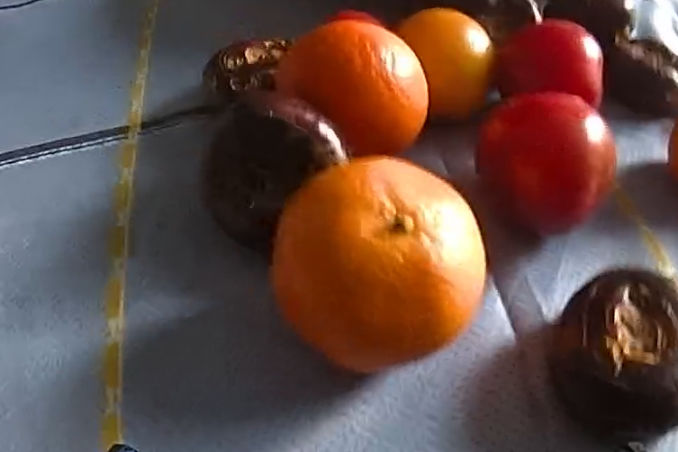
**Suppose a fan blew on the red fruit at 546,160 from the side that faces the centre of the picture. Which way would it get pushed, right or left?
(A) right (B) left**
A

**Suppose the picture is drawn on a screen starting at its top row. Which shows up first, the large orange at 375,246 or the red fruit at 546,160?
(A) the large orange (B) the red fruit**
B

